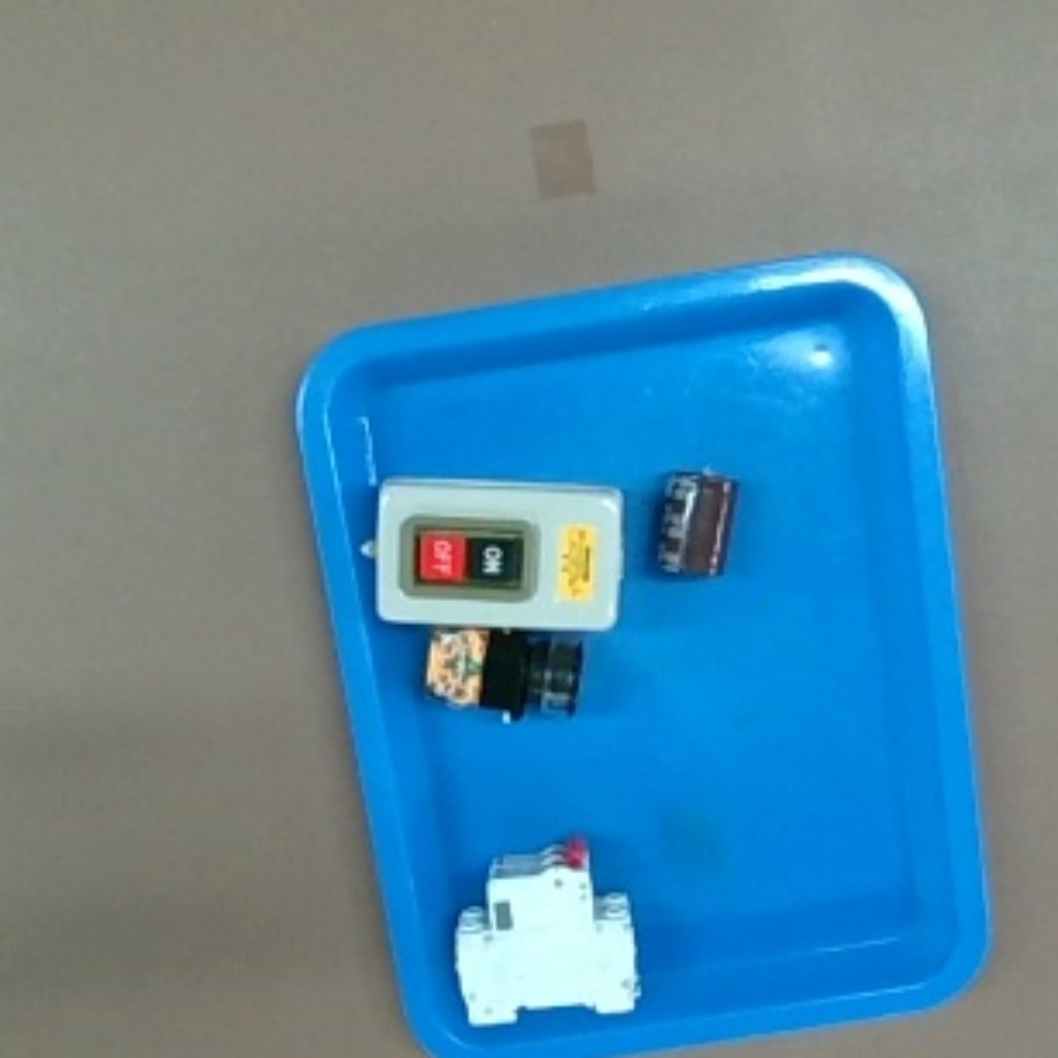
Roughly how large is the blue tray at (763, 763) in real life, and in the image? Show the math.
Actual size ~ 33.0 cm
Opposite edges: (597, 289), (711, 1039)
Size in pixels = sqrt((711 - 597)**2 + (1039 - 289)**2) = 759 px
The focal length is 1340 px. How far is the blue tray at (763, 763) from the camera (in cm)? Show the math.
Depth = focal length * actual size / size in pixels = 1340 * 33.0 / 759 = 58.3 cm
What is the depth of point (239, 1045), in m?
0.64
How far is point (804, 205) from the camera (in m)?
0.57
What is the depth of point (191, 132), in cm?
56.2
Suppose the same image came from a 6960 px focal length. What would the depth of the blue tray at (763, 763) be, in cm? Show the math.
Depth = focal length * actual size / size in pixels = 6960 * 33.0 / 759 = 302.6 cm
